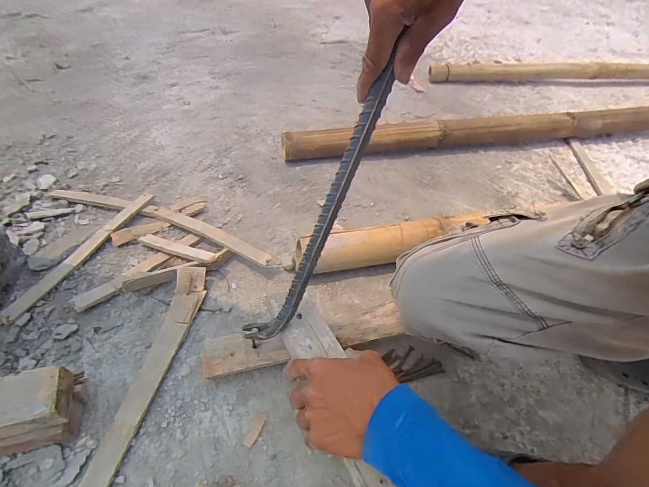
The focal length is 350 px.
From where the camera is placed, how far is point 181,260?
0.584m

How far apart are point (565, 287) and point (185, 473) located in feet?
1.488

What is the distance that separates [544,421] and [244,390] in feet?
1.323

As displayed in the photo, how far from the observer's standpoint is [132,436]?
1.375ft

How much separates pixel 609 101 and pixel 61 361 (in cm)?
163.3

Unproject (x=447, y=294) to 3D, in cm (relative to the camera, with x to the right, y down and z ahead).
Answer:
(13.0, 5.4, 36.8)

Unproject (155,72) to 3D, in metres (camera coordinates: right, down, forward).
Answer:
(-0.561, -0.566, 1.156)

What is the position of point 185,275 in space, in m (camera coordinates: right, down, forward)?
(-0.219, 0.050, 0.551)

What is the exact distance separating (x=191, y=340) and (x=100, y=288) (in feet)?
0.594

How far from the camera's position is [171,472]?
0.405 meters

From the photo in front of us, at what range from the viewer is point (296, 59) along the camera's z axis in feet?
4.160

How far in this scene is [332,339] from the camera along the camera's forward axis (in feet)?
1.419

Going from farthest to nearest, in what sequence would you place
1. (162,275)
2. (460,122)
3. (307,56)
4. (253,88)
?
(307,56), (253,88), (460,122), (162,275)

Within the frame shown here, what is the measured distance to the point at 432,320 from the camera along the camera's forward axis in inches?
14.40

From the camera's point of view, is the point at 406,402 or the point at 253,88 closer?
the point at 406,402

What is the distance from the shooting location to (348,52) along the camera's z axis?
130.5 cm

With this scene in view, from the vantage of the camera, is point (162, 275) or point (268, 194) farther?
point (268, 194)

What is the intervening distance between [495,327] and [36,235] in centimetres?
74.0

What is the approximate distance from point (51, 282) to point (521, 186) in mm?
945

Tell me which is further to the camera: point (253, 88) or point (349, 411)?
point (253, 88)

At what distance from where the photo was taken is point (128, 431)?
16.55 inches

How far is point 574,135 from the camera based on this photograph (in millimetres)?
935

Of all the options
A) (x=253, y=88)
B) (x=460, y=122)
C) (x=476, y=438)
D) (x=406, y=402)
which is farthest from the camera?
(x=253, y=88)
